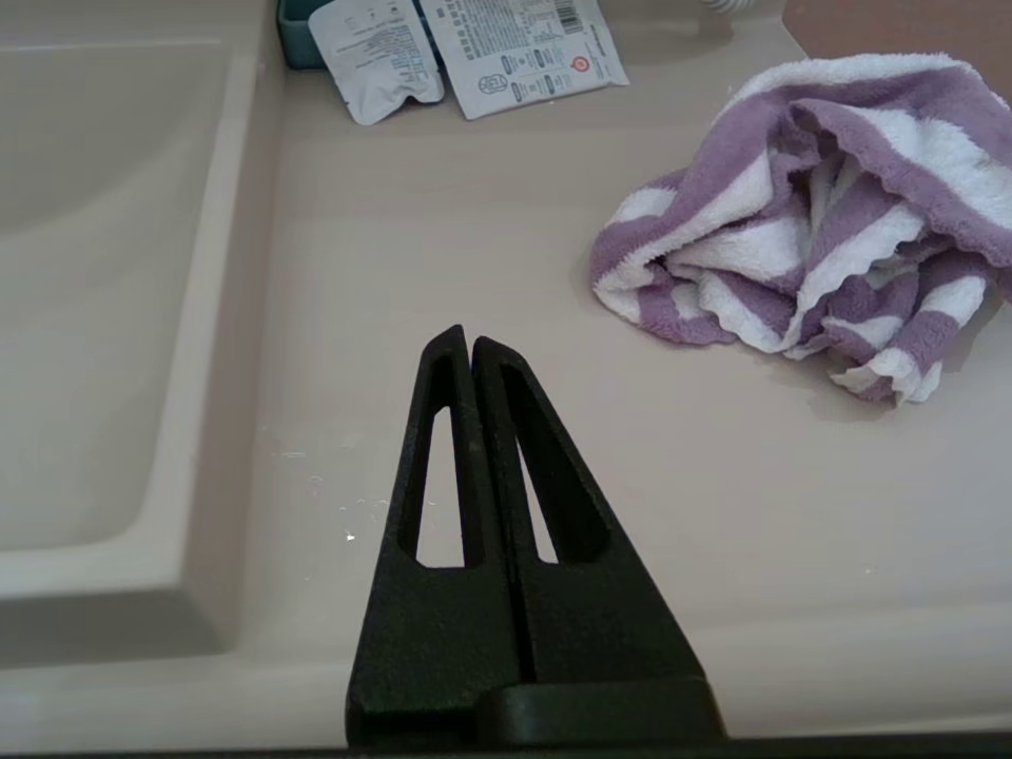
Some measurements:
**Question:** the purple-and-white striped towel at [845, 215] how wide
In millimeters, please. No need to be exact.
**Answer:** 151 millimeters.

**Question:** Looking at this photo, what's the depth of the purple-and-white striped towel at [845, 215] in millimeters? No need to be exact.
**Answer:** 292 millimeters.

